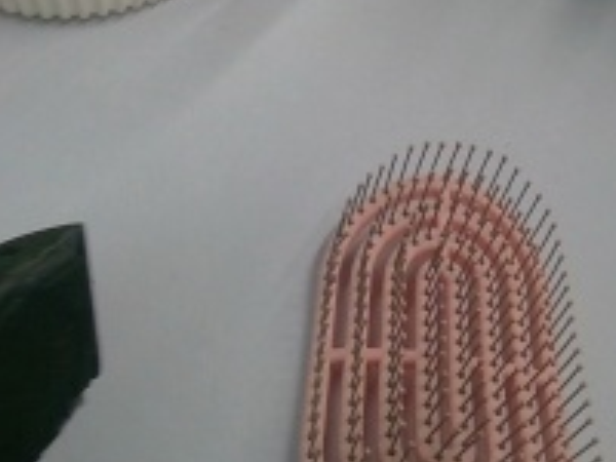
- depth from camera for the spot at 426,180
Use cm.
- 22.0 cm from the camera.
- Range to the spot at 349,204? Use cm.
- Roughly 22.4 cm.
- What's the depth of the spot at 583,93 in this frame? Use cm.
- 27.4 cm.
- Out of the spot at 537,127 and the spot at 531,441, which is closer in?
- The spot at 531,441 is in front.
